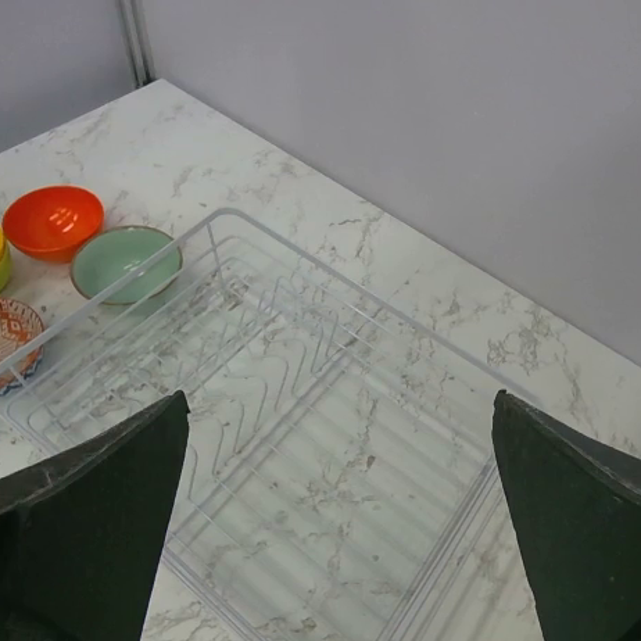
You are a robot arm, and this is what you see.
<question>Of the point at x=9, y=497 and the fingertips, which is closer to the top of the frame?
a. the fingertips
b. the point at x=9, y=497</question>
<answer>a</answer>
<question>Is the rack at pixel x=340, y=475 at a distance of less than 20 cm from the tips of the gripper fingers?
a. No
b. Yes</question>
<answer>a</answer>
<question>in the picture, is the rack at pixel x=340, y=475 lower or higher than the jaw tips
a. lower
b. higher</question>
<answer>a</answer>
